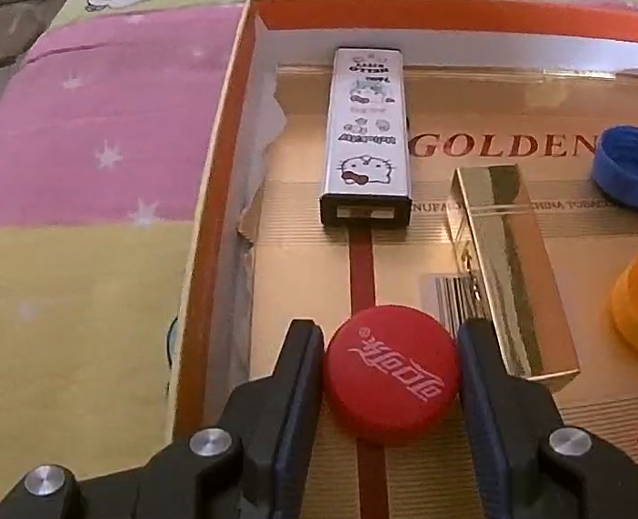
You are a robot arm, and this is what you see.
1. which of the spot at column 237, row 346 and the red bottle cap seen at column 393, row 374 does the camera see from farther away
The spot at column 237, row 346 is further.
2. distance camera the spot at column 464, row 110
Roughly 18.8 centimeters.
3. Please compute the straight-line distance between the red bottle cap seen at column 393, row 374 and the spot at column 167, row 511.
About 5.7 centimeters apart.
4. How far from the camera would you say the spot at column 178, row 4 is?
The depth is 24.2 centimeters.
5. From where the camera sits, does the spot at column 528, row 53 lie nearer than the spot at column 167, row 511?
No.
